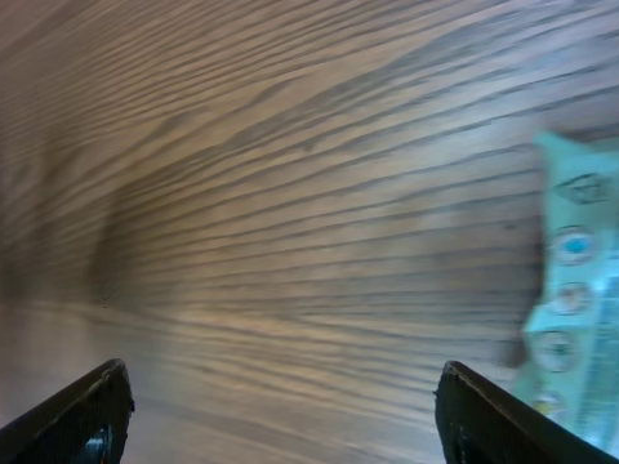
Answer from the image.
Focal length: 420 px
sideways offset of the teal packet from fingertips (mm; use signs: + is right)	+98
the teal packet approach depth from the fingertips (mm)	24
